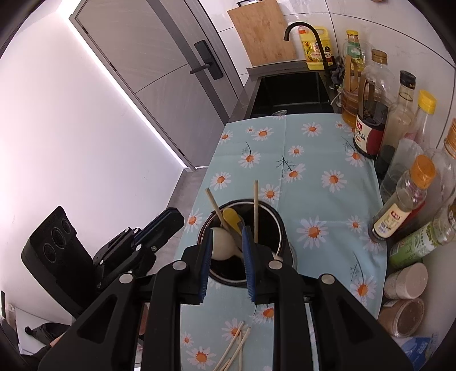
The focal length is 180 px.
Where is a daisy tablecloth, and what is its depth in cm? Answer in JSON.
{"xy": [313, 171], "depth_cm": 37.4}
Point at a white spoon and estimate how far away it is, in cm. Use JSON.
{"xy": [223, 245], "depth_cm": 20.6}
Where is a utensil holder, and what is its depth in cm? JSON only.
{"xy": [280, 225], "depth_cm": 18.0}
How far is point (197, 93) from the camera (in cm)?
108.2
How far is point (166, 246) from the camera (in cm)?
153.6
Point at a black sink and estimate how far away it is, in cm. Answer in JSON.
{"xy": [290, 94], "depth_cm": 79.8}
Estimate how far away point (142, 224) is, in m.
1.492
